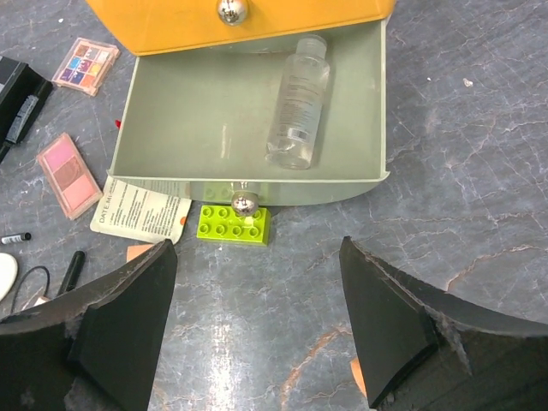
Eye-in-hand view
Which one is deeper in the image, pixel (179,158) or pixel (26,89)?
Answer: pixel (26,89)
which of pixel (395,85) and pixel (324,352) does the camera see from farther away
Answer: pixel (395,85)
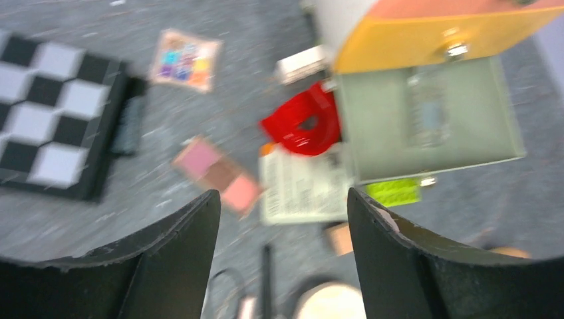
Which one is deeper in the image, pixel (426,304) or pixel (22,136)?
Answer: pixel (22,136)
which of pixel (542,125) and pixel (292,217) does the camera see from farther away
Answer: pixel (542,125)
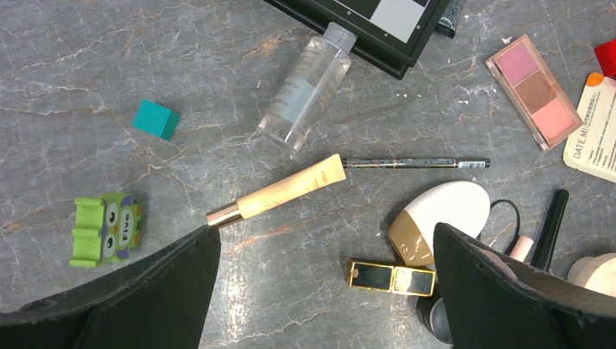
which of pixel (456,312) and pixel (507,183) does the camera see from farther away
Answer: pixel (507,183)
